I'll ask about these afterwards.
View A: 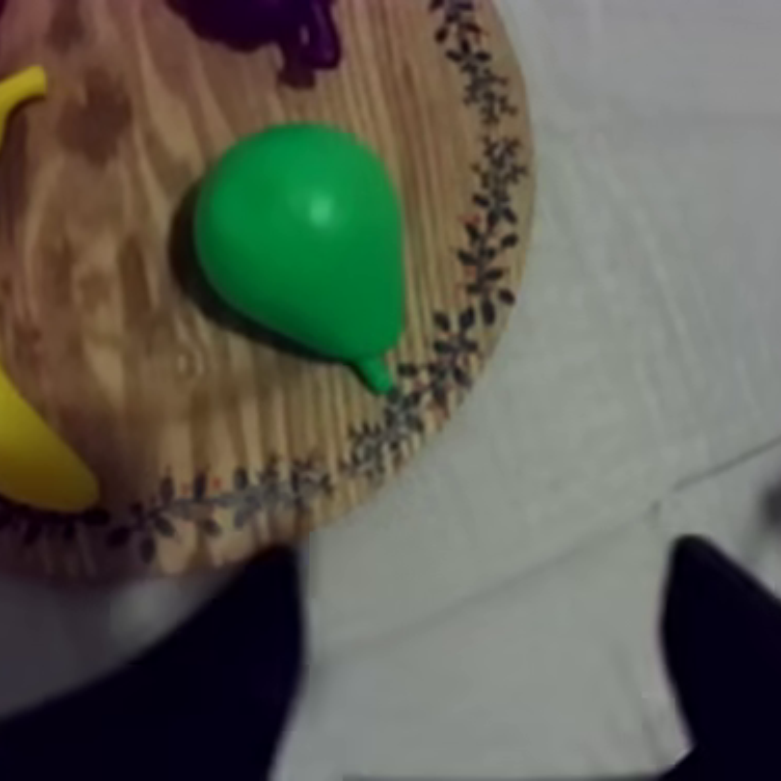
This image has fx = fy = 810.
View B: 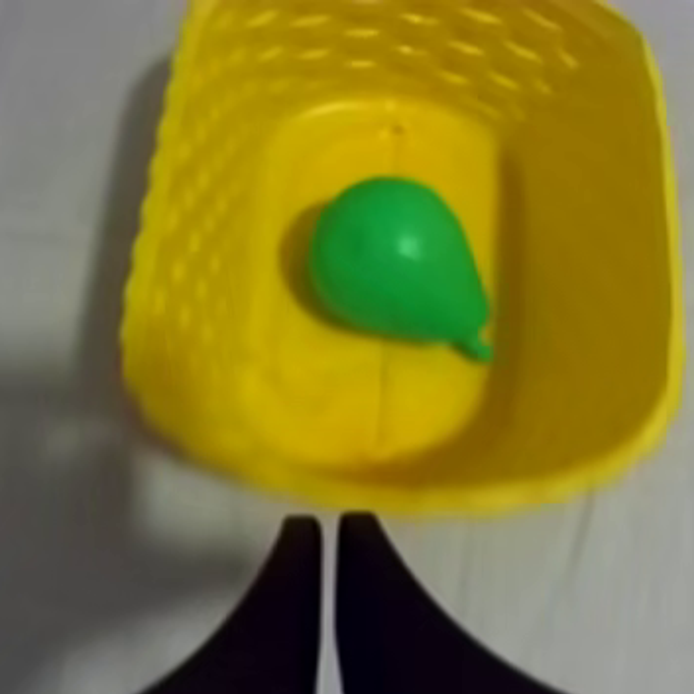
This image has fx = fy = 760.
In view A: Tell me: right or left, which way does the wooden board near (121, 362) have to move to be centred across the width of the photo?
Right.
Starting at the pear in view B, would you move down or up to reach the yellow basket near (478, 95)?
Up.
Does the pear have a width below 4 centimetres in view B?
No.
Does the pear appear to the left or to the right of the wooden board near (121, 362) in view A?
Right.
